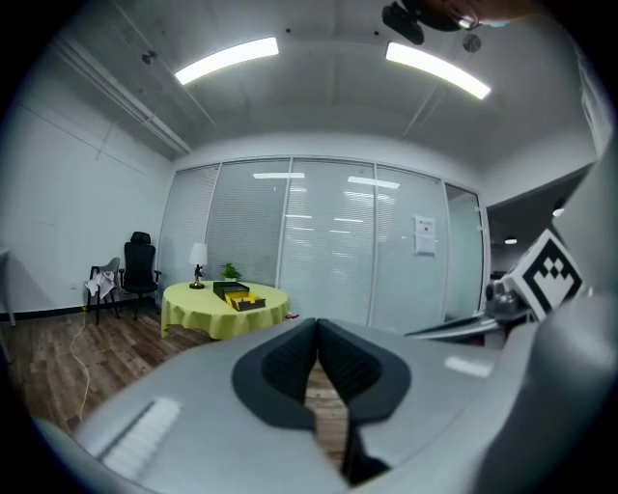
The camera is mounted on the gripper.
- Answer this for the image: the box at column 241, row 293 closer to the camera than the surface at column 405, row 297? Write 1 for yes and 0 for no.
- 1
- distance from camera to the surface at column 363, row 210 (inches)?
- 66.3 in
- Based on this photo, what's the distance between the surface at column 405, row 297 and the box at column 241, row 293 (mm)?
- 1774 mm
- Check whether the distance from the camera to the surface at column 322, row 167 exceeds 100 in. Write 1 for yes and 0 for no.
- 0
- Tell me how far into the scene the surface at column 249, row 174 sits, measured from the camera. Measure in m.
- 1.802 m
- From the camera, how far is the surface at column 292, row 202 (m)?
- 1.735 m
